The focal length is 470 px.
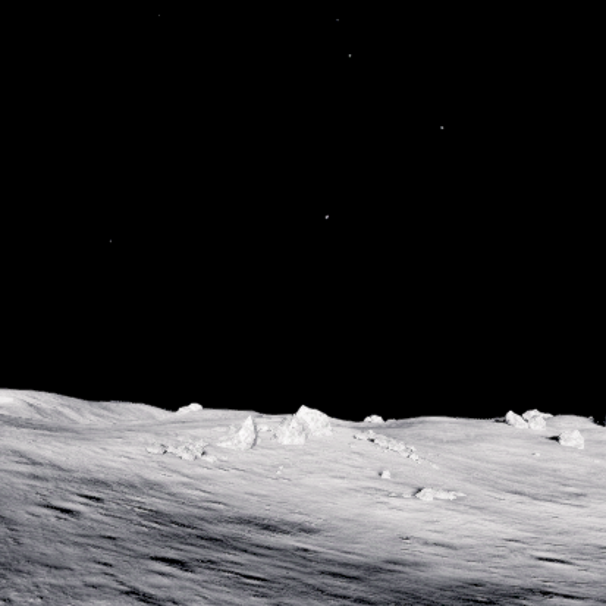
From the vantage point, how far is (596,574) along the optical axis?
1841cm

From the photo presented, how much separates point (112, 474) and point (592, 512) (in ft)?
103

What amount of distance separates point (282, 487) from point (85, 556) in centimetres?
1771

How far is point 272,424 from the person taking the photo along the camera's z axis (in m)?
42.5

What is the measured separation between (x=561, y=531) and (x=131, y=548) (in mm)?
24013

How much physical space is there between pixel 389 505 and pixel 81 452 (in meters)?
18.1

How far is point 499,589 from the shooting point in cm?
1509

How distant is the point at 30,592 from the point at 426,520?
21.2 meters

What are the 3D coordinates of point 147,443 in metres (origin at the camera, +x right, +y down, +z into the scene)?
(-10.79, 9.92, 31.67)

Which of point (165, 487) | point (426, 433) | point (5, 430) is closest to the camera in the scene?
point (165, 487)

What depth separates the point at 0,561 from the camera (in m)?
9.20

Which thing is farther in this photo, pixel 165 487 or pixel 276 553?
pixel 165 487

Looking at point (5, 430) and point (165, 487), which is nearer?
point (165, 487)

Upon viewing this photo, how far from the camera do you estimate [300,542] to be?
1763 cm

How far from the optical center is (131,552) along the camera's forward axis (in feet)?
38.8

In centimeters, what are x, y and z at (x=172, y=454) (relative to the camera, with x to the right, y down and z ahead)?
(-865, 1014, 3024)

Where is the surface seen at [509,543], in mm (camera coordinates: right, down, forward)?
(9801, 11580, 22278)

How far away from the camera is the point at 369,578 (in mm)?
13991

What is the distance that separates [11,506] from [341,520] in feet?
47.7

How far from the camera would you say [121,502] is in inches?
711

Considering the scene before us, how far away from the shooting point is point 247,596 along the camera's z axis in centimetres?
1014

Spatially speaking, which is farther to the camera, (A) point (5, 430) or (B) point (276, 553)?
(A) point (5, 430)

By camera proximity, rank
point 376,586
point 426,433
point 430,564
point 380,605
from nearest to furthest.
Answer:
point 380,605, point 376,586, point 430,564, point 426,433
